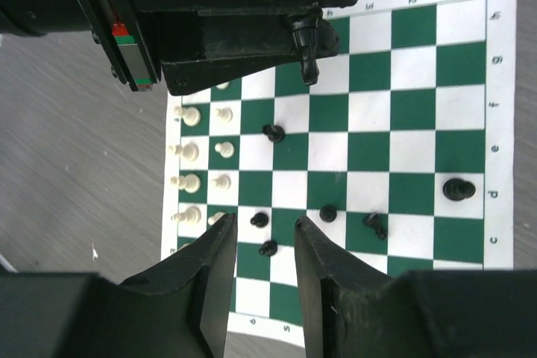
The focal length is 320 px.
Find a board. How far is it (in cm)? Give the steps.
Location: (400, 124)
Edge pixels: (165, 170), (511, 174)
Size in the image = √((511 − 165)² + (174 − 170)²) = 346 px
True size ≈ 33.3 cm
Depth = focal length × true size ÷ size in the image = 320 × 33.3 ÷ 346 = 30.8 cm
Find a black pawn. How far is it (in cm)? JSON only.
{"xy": [459, 189], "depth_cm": 26.2}
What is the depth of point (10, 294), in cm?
3.3
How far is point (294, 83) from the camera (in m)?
0.320
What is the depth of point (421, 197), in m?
0.278
